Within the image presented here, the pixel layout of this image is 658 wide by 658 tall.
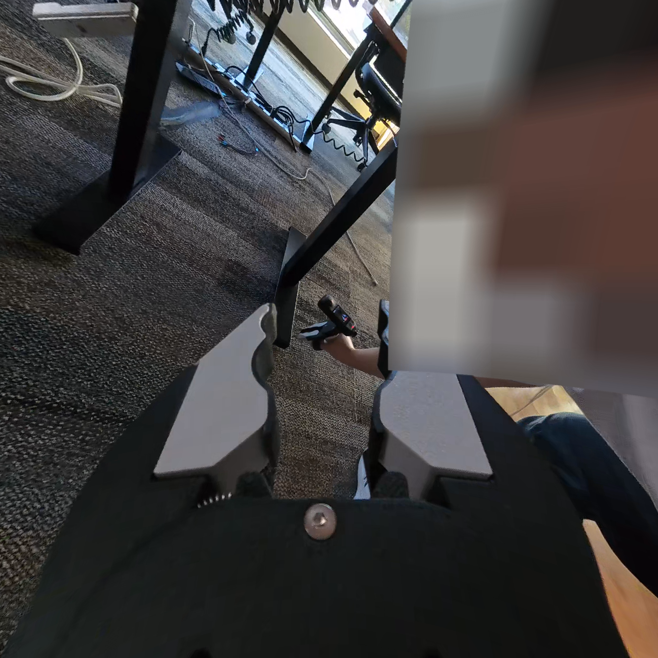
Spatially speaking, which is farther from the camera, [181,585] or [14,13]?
[14,13]

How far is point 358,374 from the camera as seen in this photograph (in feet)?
3.14

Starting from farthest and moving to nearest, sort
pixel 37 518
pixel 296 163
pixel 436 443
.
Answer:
pixel 296 163 → pixel 37 518 → pixel 436 443

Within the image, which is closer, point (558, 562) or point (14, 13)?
point (558, 562)

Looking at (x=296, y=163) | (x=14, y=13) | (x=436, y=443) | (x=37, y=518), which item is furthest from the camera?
(x=296, y=163)

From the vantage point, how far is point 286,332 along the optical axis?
79.3cm

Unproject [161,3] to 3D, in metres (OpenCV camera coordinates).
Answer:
(-0.278, -0.538, 0.457)

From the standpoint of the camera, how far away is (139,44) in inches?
19.42

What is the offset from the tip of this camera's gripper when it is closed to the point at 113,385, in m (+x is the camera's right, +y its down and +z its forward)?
(-0.384, 0.115, 0.341)

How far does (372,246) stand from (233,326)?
1.13 m

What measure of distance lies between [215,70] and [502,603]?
6.270ft

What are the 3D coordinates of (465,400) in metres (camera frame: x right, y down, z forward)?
(0.039, 0.020, 0.079)

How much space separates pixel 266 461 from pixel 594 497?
1.898 feet

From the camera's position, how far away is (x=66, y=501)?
1.289 ft

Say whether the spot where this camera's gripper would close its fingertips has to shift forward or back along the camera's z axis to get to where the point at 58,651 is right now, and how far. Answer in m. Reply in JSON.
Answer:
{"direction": "back", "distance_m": 0.115}

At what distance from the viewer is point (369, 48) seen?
5.157 feet

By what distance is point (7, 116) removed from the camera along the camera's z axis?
0.61m

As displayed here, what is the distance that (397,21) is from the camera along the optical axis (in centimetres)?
173.1

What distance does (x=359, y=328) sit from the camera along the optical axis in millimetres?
1104

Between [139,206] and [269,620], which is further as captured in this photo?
[139,206]

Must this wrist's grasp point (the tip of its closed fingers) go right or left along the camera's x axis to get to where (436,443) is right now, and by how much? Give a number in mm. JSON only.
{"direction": "right", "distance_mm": 27}

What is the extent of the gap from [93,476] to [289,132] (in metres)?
1.85

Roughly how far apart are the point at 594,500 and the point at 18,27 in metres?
1.68

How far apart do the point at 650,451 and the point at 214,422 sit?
1.481 feet

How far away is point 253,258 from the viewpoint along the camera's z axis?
89.8 cm

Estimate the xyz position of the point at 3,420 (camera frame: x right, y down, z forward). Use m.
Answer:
(-0.462, 0.130, 0.392)

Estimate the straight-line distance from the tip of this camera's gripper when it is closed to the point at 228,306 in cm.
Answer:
65.0
